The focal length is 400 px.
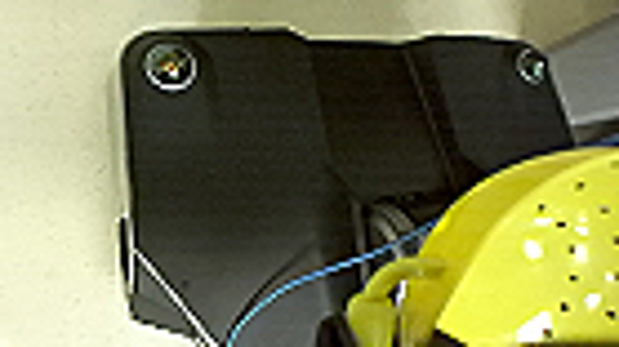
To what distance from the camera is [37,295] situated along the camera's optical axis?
631 millimetres

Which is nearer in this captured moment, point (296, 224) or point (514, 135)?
point (296, 224)

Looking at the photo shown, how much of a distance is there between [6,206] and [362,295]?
694mm

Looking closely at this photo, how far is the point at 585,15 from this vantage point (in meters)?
1.135

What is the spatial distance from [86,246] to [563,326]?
0.683 m

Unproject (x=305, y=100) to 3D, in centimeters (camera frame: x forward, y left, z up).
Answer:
(48.4, 0.5, 8.9)

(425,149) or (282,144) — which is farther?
(425,149)

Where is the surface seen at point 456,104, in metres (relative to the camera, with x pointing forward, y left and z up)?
(0.570, -0.208, 0.098)

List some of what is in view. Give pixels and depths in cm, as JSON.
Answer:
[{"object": "pale yellow speckled bowl", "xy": [567, 251], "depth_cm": 15.1}]

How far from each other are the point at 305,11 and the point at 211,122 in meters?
0.504

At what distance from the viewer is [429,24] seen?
37.65 inches

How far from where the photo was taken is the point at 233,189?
0.439m

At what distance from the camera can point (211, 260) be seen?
1.355ft

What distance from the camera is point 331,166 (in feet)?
1.530

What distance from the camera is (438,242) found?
0.148 meters

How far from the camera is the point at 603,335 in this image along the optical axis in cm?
15.3

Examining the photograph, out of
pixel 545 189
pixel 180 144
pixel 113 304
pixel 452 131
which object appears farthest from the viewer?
pixel 113 304

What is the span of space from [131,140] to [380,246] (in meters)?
0.278
